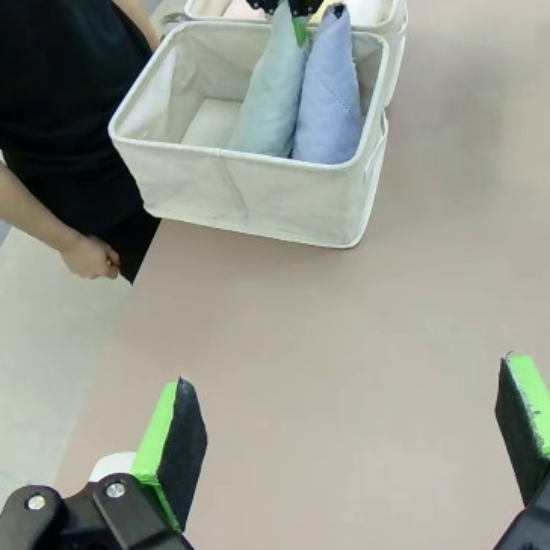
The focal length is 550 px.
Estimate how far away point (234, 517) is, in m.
0.472
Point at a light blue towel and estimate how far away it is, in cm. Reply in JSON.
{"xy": [331, 121], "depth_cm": 58.9}
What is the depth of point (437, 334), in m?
0.557
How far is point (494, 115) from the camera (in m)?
0.719
